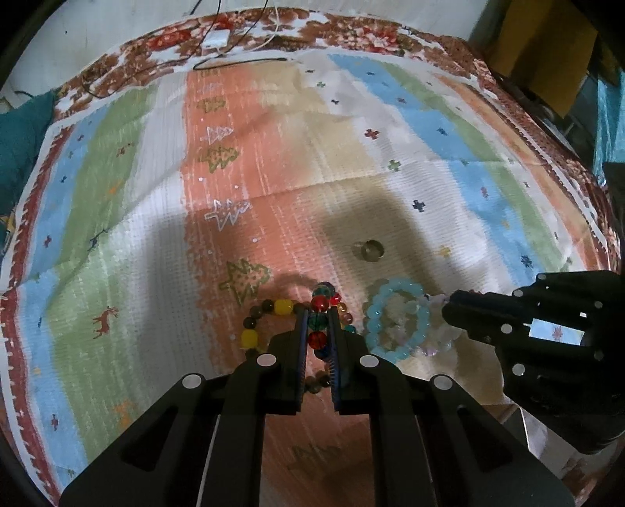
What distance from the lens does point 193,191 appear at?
205mm

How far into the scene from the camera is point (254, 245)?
7.75 inches

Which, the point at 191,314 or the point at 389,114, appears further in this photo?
the point at 389,114

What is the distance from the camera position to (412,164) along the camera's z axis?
263mm

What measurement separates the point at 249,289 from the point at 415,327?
0.458 ft

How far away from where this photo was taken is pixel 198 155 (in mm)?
224

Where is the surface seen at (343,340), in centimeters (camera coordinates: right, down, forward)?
(1.1, 3.3, 9.2)

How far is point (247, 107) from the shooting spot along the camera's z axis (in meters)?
0.282

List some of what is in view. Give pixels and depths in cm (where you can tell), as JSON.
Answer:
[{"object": "yellow-and-brown bead bracelet", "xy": [265, 318]}, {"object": "striped cloth", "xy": [351, 156], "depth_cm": 25.8}, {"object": "clear ring", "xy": [369, 250]}, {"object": "light-blue bracelet", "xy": [394, 320]}]

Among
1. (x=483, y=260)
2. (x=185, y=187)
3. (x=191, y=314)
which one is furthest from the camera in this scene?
(x=483, y=260)

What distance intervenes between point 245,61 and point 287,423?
58.6 cm

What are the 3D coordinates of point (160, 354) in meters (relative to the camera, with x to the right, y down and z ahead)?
(-0.121, 0.075, 0.146)

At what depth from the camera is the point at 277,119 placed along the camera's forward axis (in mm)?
271

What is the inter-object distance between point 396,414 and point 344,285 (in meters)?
0.142

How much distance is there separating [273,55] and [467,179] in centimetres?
47.0

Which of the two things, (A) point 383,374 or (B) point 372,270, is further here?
(B) point 372,270

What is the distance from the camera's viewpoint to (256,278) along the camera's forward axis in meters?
0.185

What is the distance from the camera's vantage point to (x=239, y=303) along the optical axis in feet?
0.576
